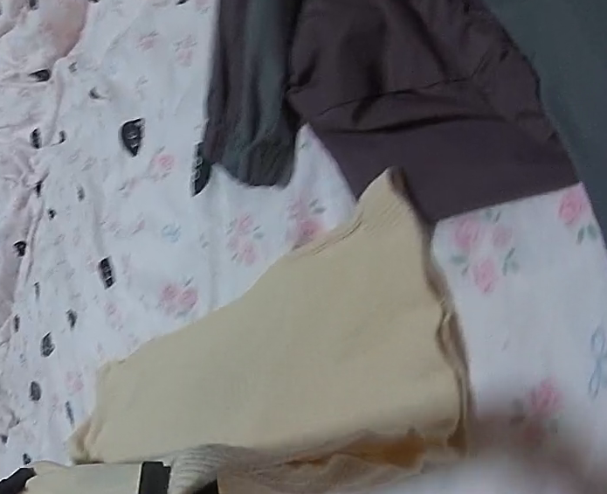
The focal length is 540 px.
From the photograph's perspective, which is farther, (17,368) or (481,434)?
(17,368)

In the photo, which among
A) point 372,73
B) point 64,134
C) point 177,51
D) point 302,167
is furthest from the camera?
point 64,134

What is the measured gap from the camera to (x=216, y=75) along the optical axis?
28.0cm

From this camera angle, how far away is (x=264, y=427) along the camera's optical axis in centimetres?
25.9

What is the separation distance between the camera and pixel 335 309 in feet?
0.755

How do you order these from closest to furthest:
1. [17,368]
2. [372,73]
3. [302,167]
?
1. [372,73]
2. [302,167]
3. [17,368]

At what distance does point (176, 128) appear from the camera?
1.194ft

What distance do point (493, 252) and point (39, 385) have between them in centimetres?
69.0

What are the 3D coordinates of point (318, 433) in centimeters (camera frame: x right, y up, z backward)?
(0.8, -8.0, -22.7)

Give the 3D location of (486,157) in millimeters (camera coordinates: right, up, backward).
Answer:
(63, 31, -176)

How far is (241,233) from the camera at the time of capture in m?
0.295

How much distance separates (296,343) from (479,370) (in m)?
0.096

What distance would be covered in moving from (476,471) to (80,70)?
599 millimetres

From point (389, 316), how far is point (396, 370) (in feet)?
0.068

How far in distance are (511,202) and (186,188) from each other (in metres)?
0.227

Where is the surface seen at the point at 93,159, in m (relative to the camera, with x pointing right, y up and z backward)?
(-0.208, 0.094, -0.516)

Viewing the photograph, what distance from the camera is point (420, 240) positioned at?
0.200 m

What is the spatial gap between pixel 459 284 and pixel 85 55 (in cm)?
54.7

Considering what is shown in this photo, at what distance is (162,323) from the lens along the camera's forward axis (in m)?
0.358

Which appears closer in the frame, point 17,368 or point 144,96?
point 144,96

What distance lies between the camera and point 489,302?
17.7cm

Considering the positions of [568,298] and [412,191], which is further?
[412,191]

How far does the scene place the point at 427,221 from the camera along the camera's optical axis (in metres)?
0.201
